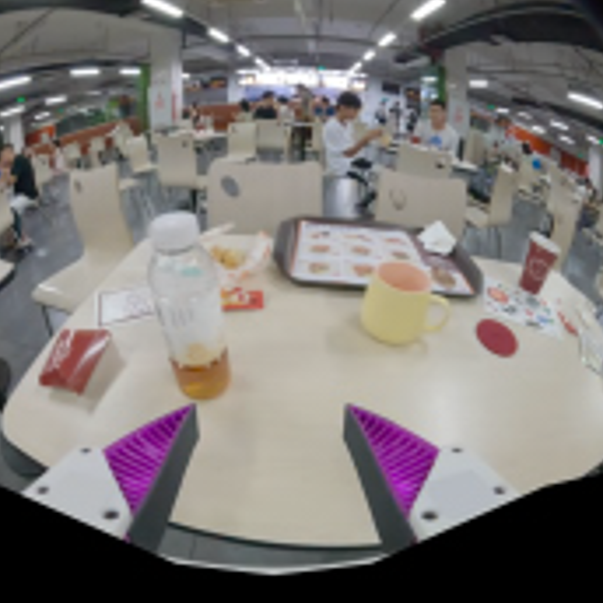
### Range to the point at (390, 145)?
86.6 inches

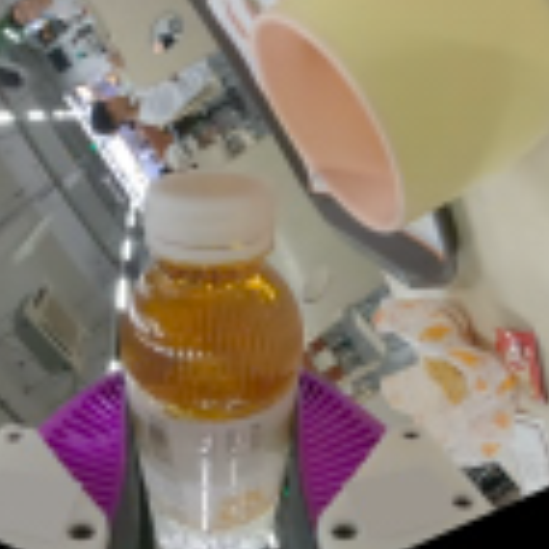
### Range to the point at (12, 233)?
207.0 inches

